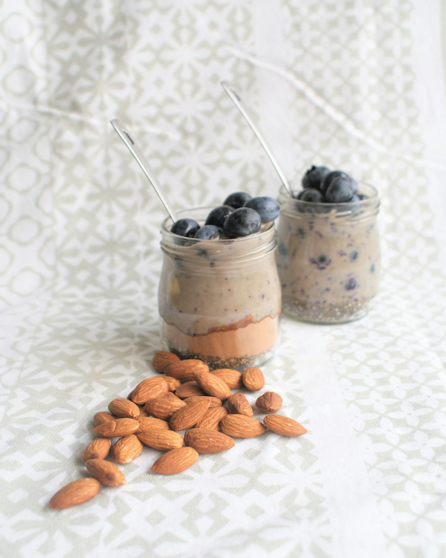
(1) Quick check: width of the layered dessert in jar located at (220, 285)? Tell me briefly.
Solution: About 2.4in.
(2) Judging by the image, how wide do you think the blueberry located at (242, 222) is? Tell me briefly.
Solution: The blueberry located at (242, 222): about 0.7in.
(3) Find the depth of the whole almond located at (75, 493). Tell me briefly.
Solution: Around 14.4in.
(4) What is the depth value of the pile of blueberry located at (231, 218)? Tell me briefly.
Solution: The pile of blueberry located at (231, 218) sits about 16.9in away.
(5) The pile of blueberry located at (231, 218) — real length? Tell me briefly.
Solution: It comes to about 2.2in.
